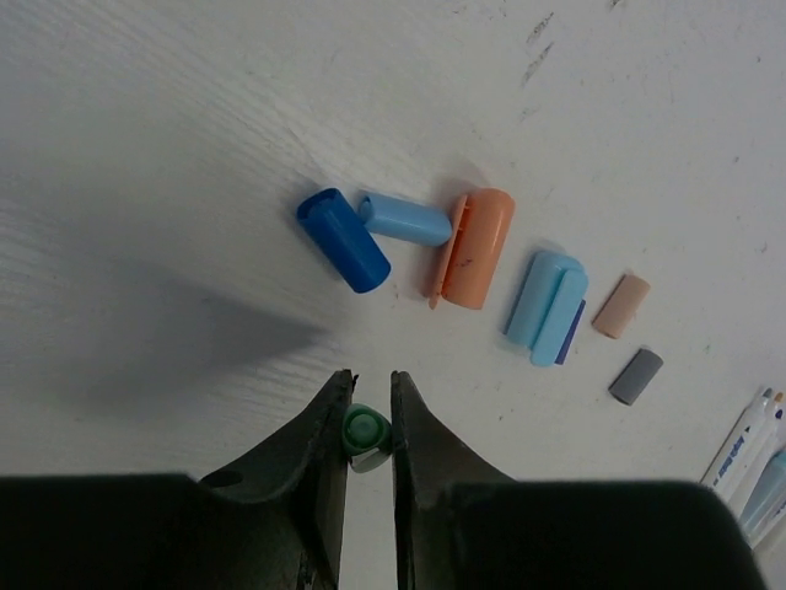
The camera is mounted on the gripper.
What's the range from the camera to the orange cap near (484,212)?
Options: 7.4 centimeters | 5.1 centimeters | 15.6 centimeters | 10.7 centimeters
15.6 centimeters
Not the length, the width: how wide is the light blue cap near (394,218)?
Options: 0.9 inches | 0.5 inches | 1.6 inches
0.5 inches
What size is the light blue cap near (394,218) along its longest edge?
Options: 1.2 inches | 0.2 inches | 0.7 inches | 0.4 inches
1.2 inches
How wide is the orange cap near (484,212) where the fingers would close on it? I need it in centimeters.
1.7 centimeters.
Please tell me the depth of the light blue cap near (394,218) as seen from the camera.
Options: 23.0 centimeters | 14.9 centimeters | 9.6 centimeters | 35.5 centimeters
14.9 centimeters
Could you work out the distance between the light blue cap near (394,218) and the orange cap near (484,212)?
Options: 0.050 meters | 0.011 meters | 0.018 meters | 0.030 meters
0.030 meters
